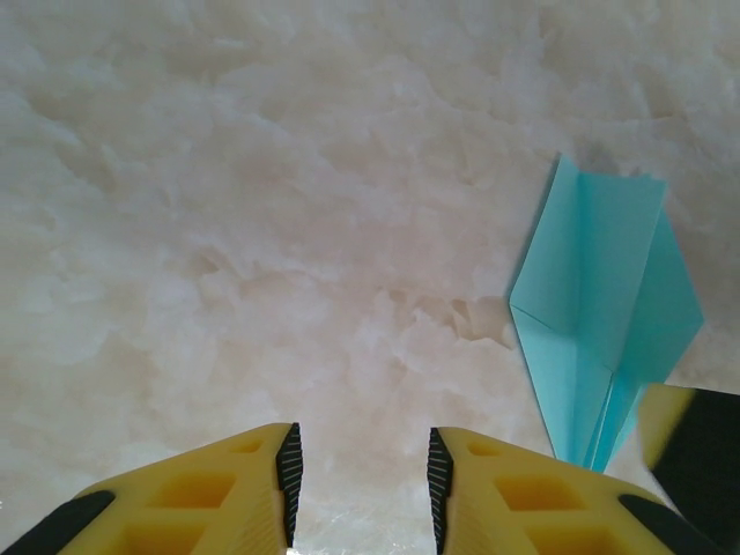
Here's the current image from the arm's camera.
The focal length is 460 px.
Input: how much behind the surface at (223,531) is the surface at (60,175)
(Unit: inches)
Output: 5.5 inches
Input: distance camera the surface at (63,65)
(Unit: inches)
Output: 7.7 inches
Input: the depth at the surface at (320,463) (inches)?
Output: 8.7 inches
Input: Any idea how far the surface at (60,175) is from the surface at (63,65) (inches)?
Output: 1.9 inches
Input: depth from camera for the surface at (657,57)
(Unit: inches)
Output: 11.8 inches
